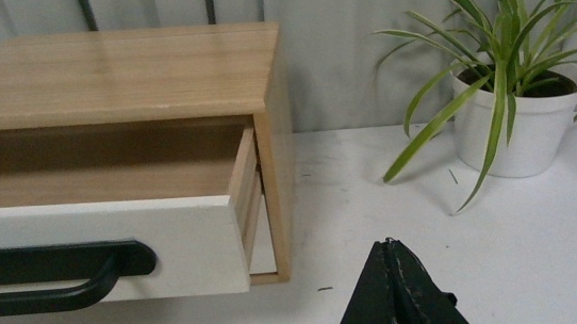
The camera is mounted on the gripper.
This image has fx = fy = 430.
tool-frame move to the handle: left by 148 mm, down by 113 mm, forward by 110 mm
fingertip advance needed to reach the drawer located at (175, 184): 238 mm
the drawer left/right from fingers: left by 152 mm
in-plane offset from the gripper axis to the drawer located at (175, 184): left by 152 mm, down by 143 mm
